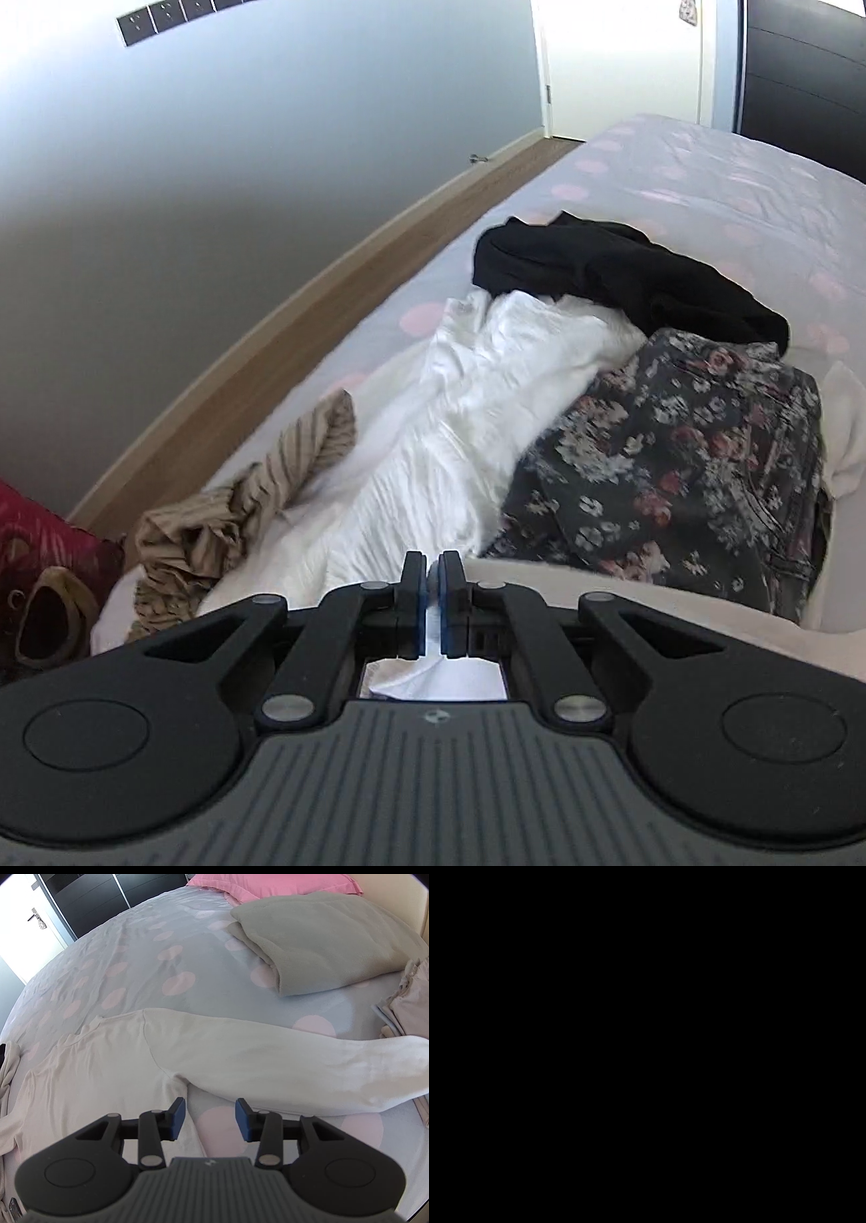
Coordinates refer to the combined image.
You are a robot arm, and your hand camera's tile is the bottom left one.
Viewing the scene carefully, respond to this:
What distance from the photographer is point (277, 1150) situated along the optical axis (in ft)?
0.204

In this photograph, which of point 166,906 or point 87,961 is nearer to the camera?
point 87,961

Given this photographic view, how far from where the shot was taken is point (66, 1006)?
0.510 metres

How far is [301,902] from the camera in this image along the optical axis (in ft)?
1.125

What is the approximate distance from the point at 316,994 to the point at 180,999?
0.811 feet

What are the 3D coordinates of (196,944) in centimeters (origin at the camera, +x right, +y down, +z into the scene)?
(-3.6, -29.4, 47.7)

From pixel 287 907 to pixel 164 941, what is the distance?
36.8cm

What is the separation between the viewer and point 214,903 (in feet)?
2.136

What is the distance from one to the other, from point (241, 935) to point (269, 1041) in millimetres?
283

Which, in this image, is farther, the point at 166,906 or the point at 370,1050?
the point at 166,906

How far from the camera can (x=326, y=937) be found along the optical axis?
29.7cm

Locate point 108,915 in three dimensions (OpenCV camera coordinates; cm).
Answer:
(-112.4, -154.7, 163.1)

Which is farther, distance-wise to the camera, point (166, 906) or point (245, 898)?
point (166, 906)

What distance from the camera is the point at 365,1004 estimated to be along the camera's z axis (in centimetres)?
27.0

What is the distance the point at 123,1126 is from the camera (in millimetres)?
83

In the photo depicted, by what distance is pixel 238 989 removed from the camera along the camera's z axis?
349 millimetres

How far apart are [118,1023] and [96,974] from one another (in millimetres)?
321
